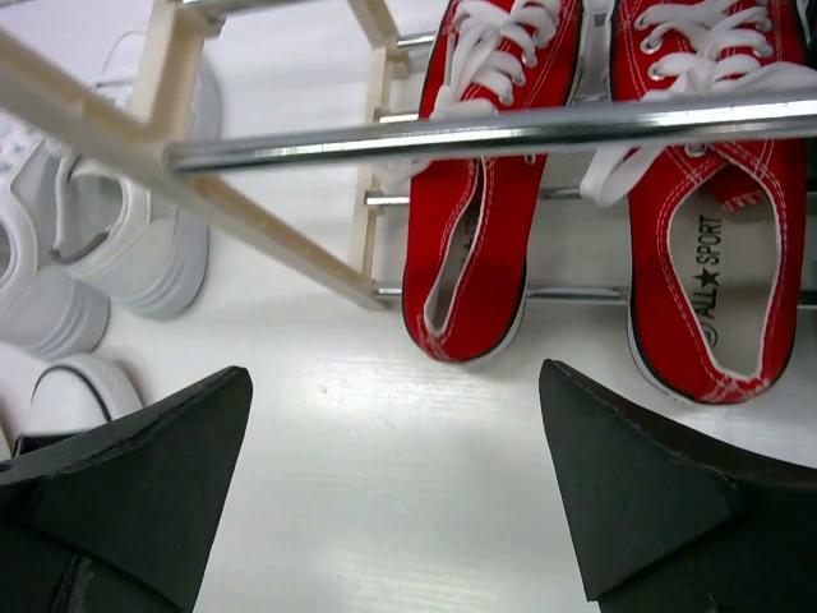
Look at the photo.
Operator: Which way should the camera turn, right or left, for the red sneaker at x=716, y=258 to still be visible after whatever is at the centre of the current view has left the frame?
Options: left | right
Robot: right
Operator: Turn this picture through a half turn: is the red sneaker then on the left or right of it?
Options: left | right
Robot: left
